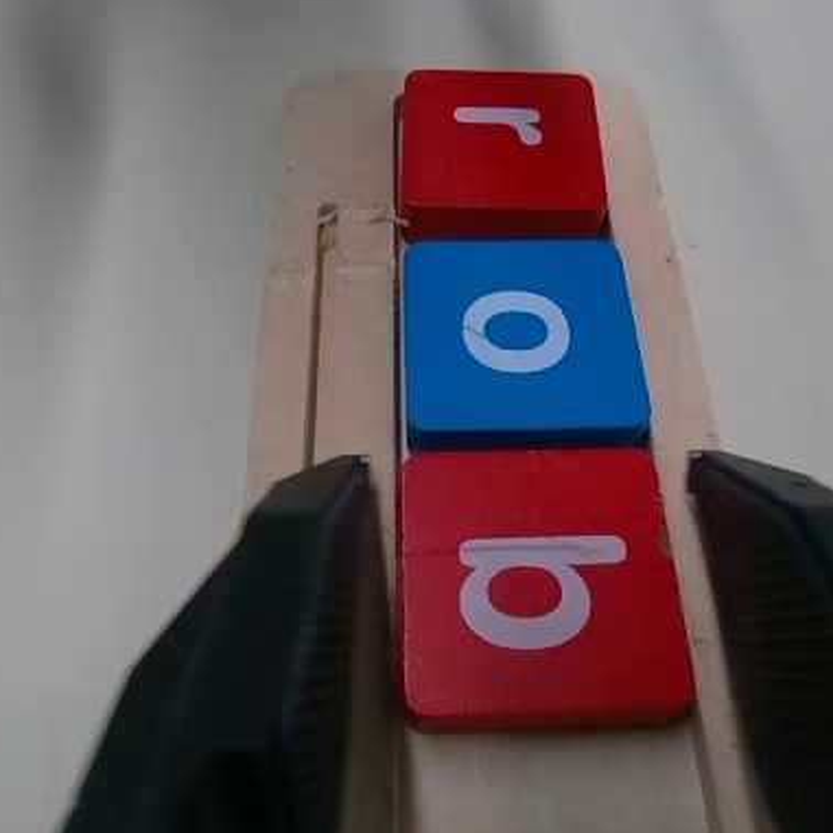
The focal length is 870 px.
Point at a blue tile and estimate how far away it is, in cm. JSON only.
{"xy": [523, 357], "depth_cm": 10.6}
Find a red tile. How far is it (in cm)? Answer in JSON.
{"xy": [536, 576], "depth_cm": 9.3}
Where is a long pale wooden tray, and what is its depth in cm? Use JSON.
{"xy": [624, 827], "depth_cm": 8.5}
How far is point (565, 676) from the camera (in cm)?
8.8
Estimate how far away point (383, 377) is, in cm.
11.4
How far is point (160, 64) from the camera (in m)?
0.164
